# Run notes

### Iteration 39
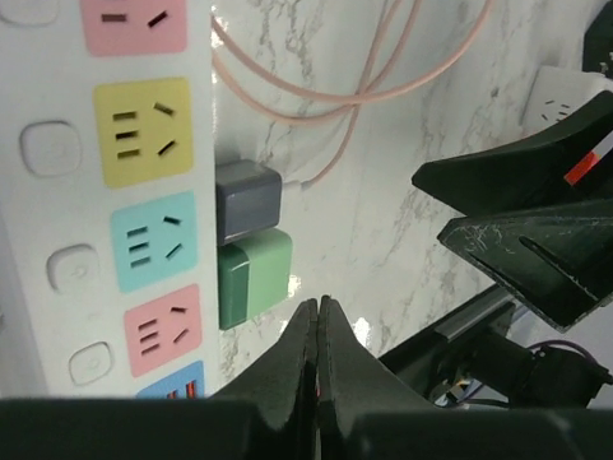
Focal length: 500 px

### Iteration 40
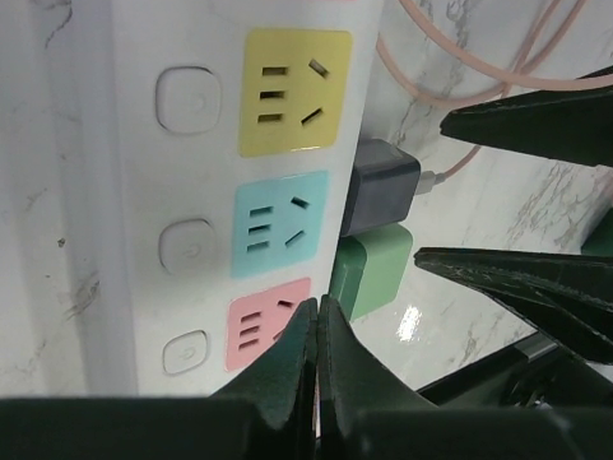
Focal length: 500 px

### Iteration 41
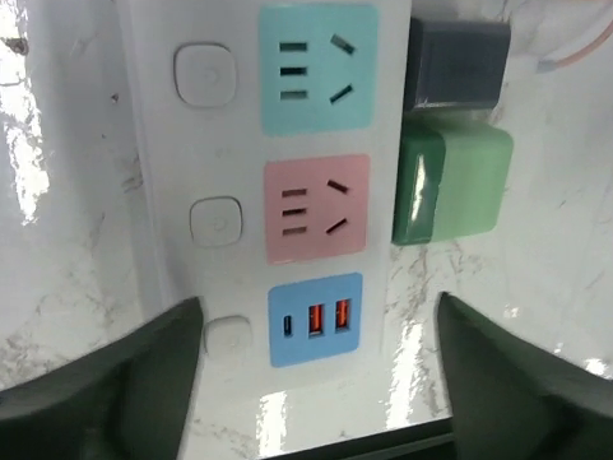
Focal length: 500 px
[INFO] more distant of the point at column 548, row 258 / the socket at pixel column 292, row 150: point at column 548, row 258
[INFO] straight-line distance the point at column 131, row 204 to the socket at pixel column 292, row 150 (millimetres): 61
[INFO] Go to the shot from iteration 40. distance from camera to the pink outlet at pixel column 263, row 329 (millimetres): 180
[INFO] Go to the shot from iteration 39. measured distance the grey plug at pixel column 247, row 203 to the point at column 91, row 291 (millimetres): 73
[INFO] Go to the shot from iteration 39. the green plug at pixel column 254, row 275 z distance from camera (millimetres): 239
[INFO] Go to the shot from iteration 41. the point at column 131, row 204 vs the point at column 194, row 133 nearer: point at column 194, row 133
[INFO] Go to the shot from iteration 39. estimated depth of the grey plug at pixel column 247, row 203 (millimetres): 217
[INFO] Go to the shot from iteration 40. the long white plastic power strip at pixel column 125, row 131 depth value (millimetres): 117
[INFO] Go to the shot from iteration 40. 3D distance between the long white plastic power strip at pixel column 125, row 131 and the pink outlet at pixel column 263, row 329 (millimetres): 90
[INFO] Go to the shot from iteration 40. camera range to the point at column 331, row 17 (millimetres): 134
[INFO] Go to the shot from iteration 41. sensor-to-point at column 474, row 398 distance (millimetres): 110
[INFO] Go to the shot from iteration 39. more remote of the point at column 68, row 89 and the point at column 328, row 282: point at column 328, row 282
